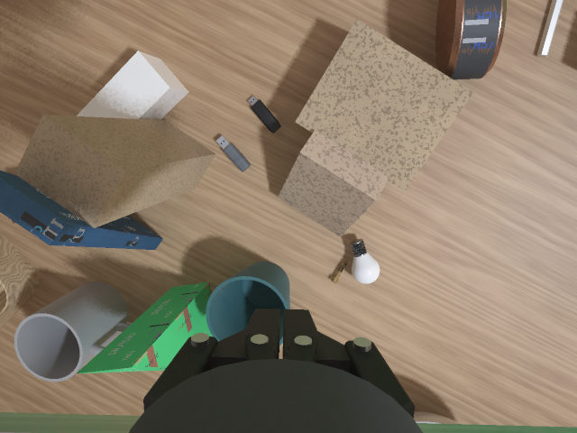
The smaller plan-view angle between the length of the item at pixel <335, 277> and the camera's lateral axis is 61 deg.
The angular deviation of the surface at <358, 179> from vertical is 50 deg.
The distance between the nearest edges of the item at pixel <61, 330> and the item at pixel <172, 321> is 2.6 cm.
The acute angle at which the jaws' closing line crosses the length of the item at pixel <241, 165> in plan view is 46 deg.
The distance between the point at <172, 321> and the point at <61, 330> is 18.3 cm.
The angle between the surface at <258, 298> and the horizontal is 0 deg.
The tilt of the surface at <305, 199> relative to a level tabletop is 50 deg.
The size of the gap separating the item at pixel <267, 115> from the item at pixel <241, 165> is 3.6 cm.
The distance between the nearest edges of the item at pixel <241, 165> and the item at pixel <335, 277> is 13.4 cm.
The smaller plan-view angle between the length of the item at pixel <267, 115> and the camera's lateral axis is 49 deg.
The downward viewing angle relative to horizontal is 76 deg.
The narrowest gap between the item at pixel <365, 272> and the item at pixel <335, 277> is 0.6 cm.
